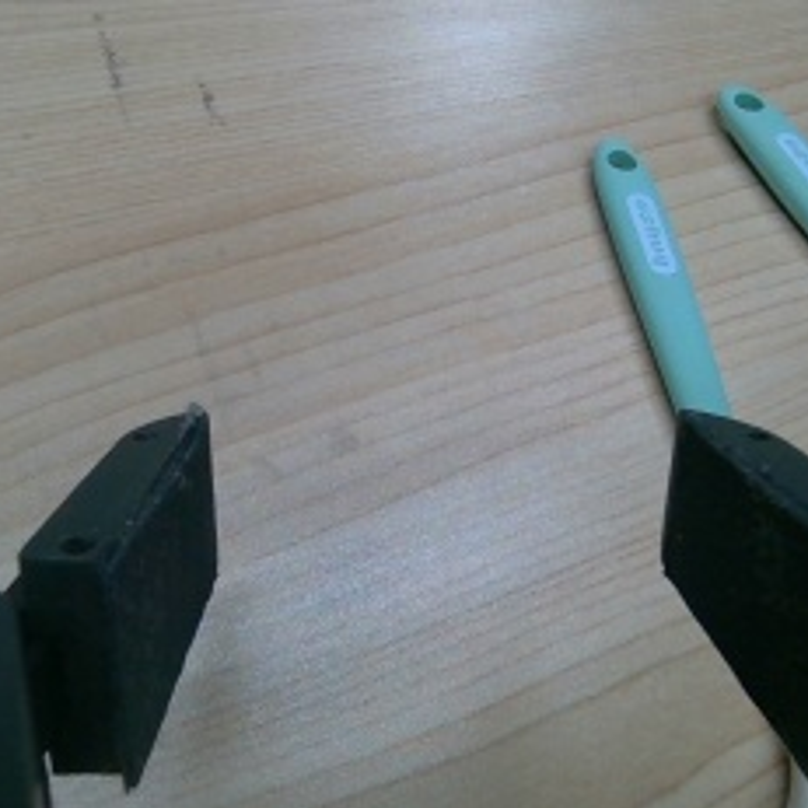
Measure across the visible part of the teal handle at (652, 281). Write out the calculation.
Physical span ≈ 1.3 cm
Edge pixels: (631, 289), (684, 271)
Span in pixels = √((684 − 631)² + (289 − 271)²) = 56 px
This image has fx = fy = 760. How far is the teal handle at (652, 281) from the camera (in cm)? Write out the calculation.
Distance = focal length × physical span / span in pixels = 760 × 1.3 / 56 = 17.6 cm
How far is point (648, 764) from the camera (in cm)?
13.2
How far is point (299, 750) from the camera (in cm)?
12.8
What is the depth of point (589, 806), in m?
0.13
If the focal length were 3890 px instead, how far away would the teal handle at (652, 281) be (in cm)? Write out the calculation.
Distance = focal length × physical span / span in pixels = 3890 × 1.3 / 56 = 90.3 cm
